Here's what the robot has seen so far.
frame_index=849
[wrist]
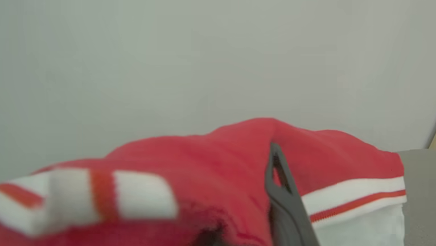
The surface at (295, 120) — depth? 75.4 centimeters.
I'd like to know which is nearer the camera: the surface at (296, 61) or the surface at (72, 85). The surface at (72, 85).
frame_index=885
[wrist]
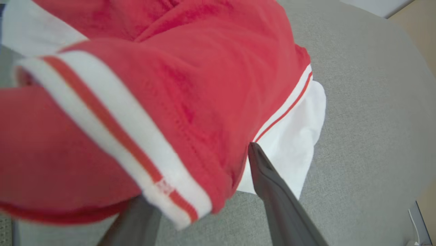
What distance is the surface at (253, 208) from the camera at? 13.6 centimeters.
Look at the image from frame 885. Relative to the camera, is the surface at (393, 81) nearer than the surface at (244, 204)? No.
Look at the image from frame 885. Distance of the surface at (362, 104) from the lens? 22.0 centimeters.
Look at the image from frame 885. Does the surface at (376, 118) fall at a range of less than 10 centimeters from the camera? No.
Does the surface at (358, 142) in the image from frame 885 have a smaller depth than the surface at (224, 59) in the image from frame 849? Yes.
